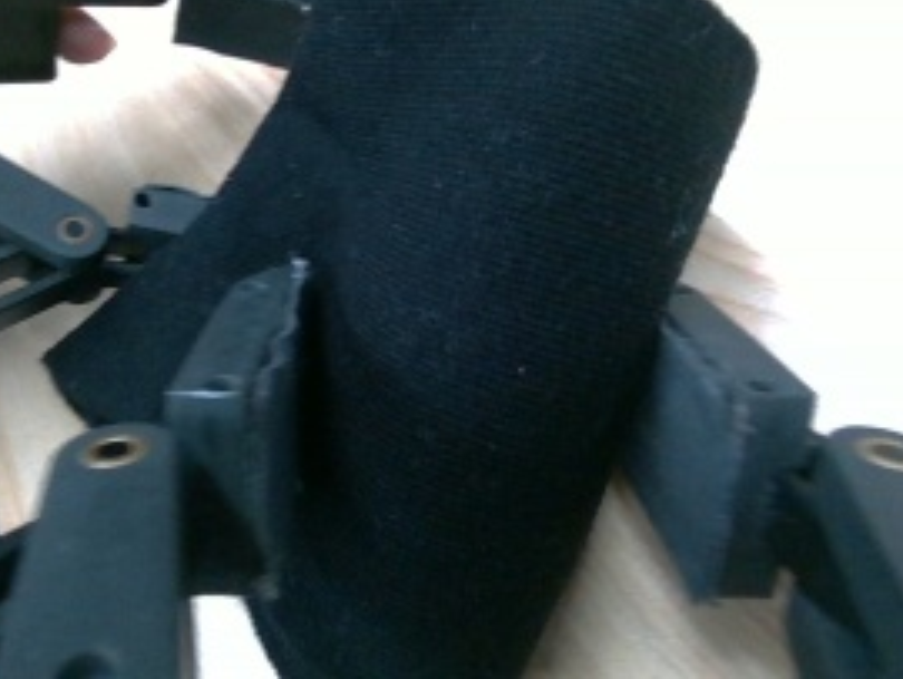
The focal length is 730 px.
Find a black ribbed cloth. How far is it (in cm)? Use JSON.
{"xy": [483, 158], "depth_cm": 7.5}
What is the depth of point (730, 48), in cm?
7.6
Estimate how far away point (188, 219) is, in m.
0.106
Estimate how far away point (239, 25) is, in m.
0.155
